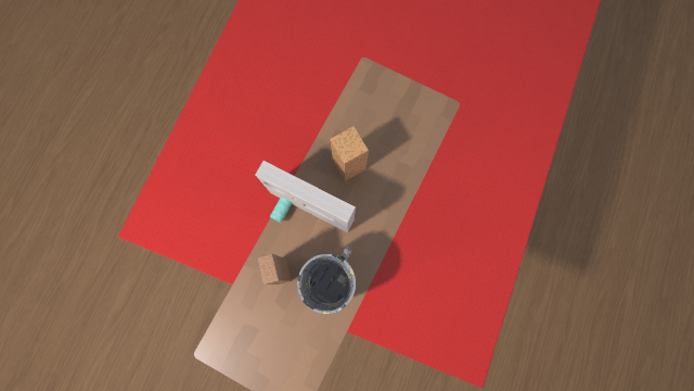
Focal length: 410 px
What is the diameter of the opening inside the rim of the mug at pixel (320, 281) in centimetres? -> 8.3
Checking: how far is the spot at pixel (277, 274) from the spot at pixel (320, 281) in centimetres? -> 14.6
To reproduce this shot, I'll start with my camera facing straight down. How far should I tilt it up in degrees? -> 12
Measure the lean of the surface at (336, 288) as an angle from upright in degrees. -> 90
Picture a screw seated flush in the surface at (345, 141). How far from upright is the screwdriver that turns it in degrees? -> 0
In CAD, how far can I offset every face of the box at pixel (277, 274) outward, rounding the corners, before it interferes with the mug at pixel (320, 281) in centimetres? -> 2.5
